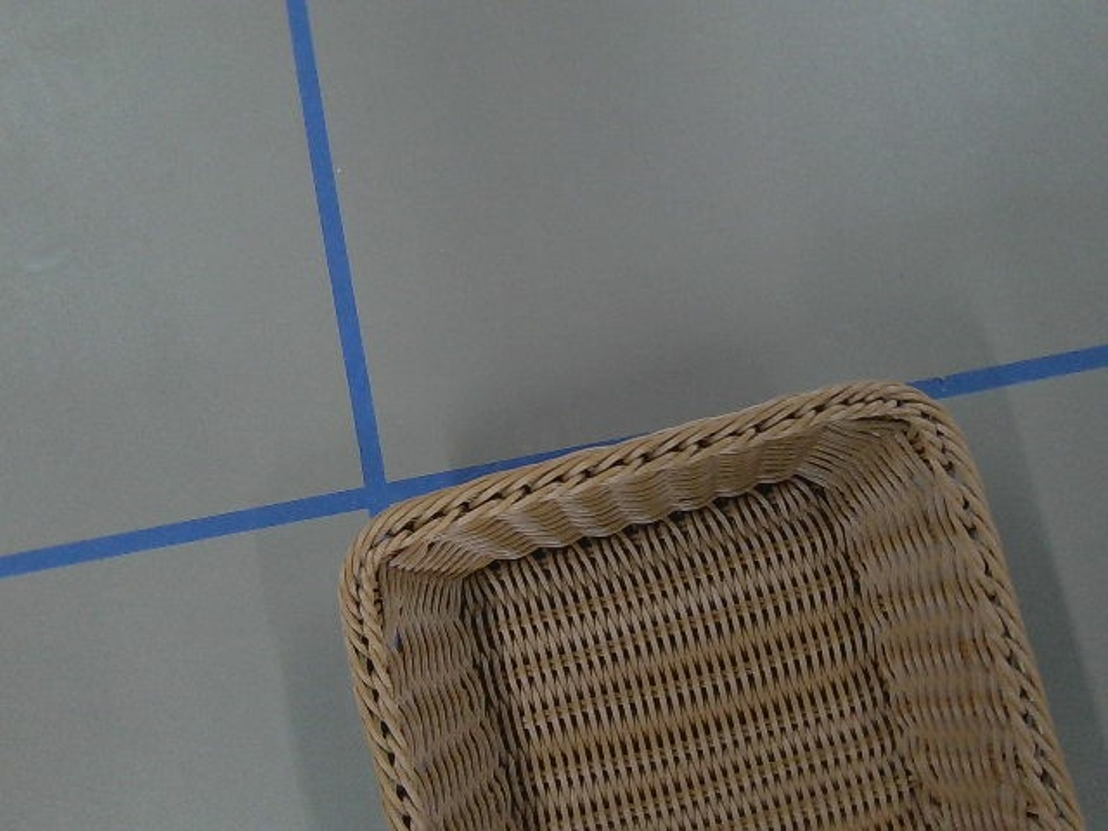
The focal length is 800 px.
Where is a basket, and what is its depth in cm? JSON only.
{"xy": [745, 618], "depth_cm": 35.3}
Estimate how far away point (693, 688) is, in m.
0.35
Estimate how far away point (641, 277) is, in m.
0.39
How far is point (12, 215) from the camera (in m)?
0.40
